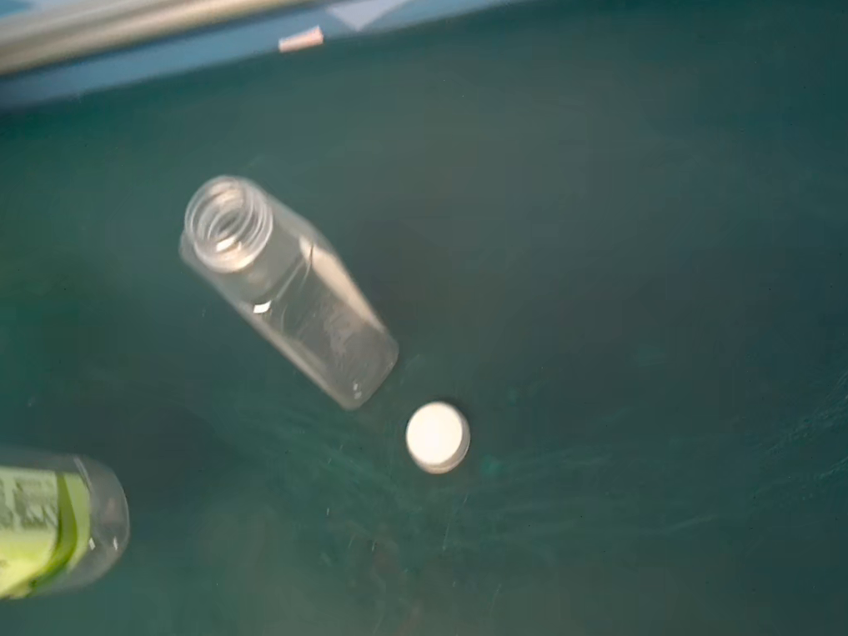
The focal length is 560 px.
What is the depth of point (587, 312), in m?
0.37
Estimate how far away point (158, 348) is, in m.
0.47
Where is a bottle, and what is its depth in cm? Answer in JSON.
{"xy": [257, 251], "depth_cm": 27.3}
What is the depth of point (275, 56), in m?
0.56
